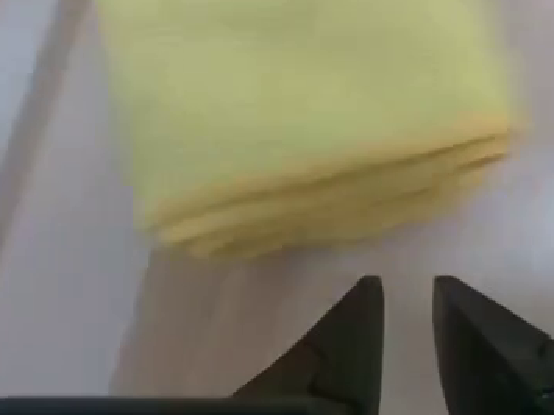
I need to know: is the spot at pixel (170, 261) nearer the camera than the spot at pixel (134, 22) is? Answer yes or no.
No
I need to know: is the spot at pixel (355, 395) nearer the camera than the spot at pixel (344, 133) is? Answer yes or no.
Yes
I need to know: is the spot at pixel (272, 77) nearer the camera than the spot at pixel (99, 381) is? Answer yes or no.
Yes
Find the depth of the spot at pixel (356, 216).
I'd say 0.104 meters.
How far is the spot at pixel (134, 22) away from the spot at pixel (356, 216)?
Roughly 0.055 meters.
